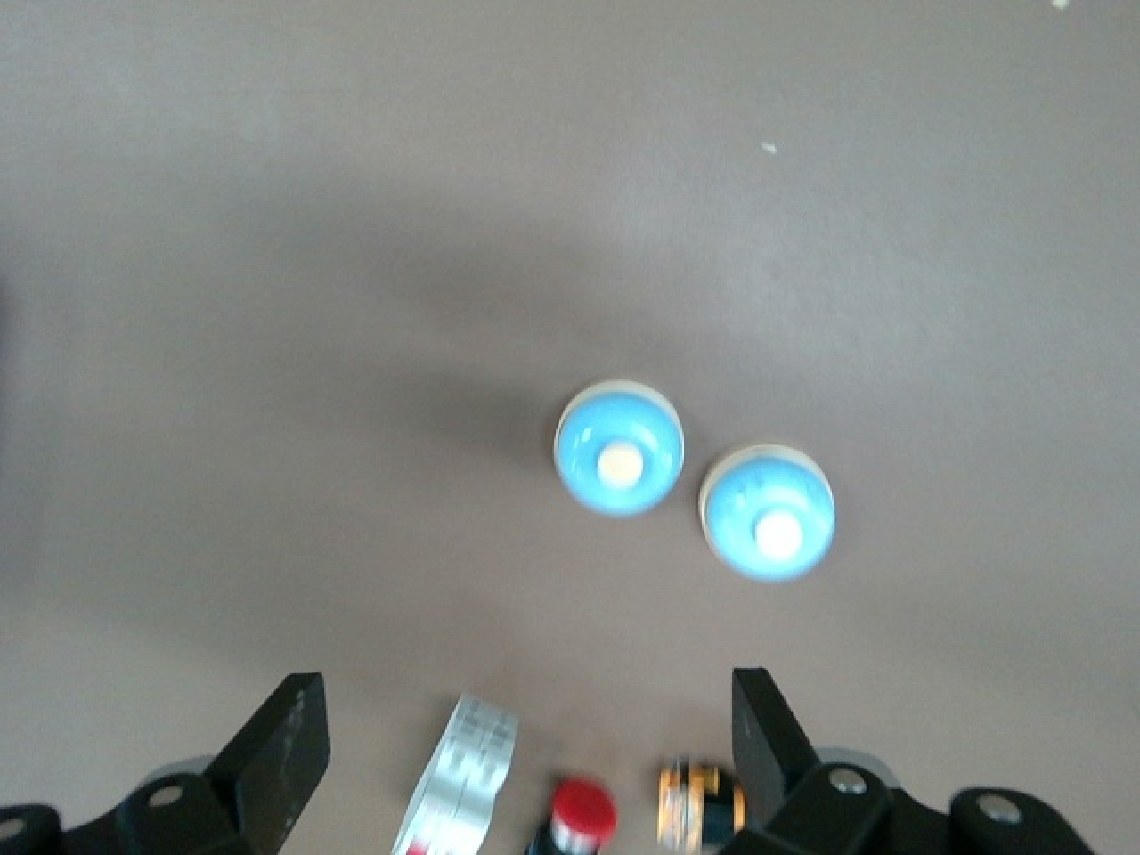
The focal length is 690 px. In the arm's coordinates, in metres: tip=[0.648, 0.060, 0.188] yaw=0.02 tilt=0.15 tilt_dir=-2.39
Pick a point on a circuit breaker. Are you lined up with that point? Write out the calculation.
Circuit breaker: pixel (462, 775)
Where the gripper would land: (585, 487)
Error right in the picture ≈ -0.062 m
Error up in the picture ≈ -0.151 m
Picture right, in the arm's axes = (cos(yaw), sin(yaw)) = (cos(0.02), sin(0.02)) = (1.000, 0.020)
Picture up, in the arm's axes = (-sin(yaw), cos(yaw)) = (-0.020, 1.000)
Move = error right · picture right + error up · picture up = -0.062 · (1.000, 0.020) + (-0.151) · (-0.020, 1.000) = (-0.059, -0.152) m
Target = tip + move = (0.648, 0.060) + (-0.059, -0.152) = (0.589, -0.092) m
Distance to move = √((-0.059)² + (-0.152)²) = 0.163 m
Lined up (within 0.02 m)? 0.163 ≥ 0.02, so no
